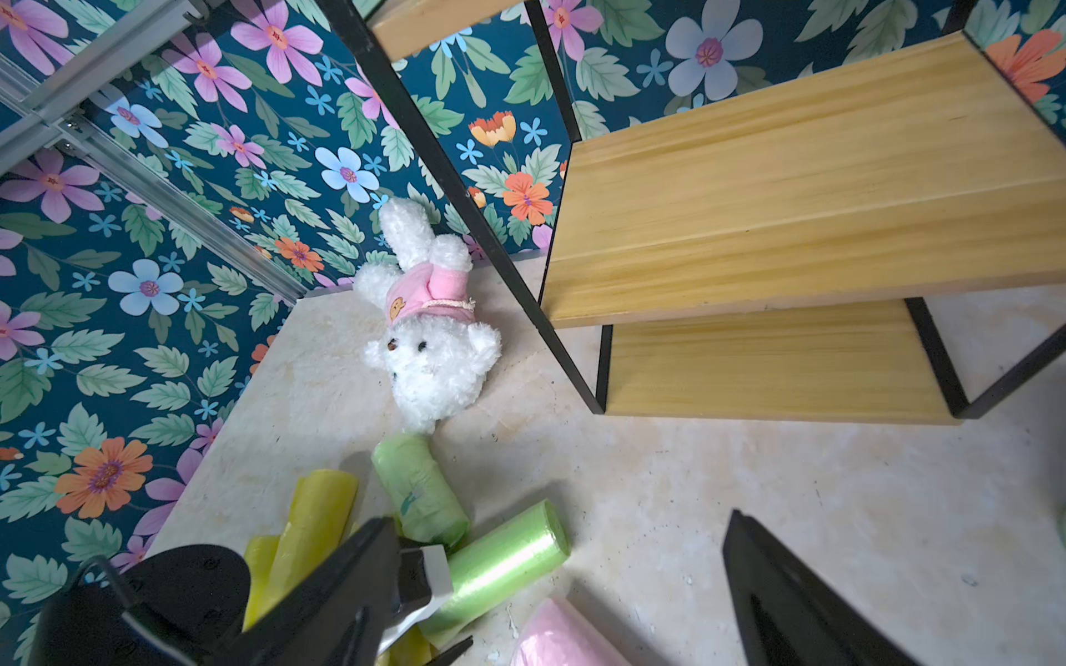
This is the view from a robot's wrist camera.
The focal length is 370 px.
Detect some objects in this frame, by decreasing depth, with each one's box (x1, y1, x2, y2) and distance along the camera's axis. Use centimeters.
- yellow plastic roll: [263, 470, 358, 614]; 41.8 cm
- white plush toy: [354, 198, 501, 433]; 40.8 cm
- green plastic roll: [371, 433, 470, 548]; 36.2 cm

